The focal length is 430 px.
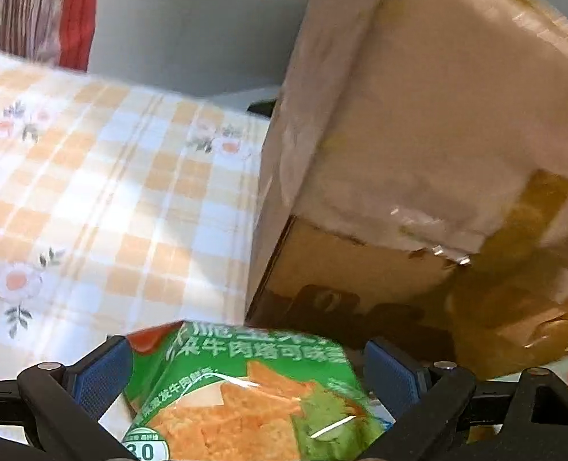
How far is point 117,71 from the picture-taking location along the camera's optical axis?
1.084 meters

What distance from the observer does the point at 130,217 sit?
0.928 ft

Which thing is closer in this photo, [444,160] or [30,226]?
[444,160]

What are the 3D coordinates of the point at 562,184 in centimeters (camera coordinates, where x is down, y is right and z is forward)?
(-2.2, 13.1, 16.9)

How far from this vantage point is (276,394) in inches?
5.91

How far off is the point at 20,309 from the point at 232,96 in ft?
4.503

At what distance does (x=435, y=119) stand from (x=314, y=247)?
0.084 metres

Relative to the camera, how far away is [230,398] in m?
0.145

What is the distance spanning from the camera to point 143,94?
406 mm

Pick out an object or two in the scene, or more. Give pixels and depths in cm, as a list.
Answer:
- cardboard box (456,129): 15.6 cm
- green chip bag (244,404): 14.5 cm

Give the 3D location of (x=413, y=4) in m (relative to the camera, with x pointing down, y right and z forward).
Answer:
(-0.076, 0.045, 0.125)

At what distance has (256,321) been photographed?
24.8 cm

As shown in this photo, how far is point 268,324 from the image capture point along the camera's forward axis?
0.817 feet

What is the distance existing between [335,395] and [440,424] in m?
0.088

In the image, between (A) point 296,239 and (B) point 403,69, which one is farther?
(A) point 296,239

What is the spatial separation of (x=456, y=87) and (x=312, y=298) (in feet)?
0.438

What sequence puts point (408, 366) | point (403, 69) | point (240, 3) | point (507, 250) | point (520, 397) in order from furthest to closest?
1. point (240, 3)
2. point (507, 250)
3. point (403, 69)
4. point (408, 366)
5. point (520, 397)

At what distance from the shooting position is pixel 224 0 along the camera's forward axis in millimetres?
1156
